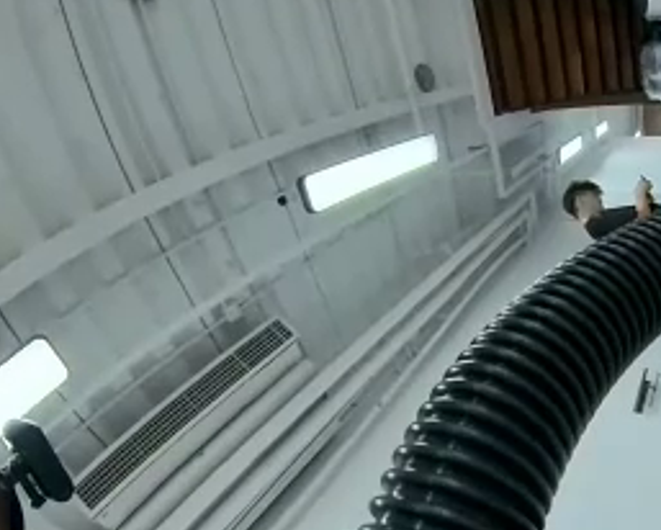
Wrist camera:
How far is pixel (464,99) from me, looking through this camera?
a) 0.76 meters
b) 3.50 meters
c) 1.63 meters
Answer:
b)
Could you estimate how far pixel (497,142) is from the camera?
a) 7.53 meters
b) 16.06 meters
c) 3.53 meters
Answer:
c)
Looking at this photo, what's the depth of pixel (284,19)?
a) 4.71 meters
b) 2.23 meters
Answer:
b)
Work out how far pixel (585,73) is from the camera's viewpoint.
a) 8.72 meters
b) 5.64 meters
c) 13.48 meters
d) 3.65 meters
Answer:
d)
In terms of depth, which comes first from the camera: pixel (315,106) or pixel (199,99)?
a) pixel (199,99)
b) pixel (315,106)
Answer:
a)
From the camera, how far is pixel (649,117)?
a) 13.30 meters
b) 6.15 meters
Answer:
b)
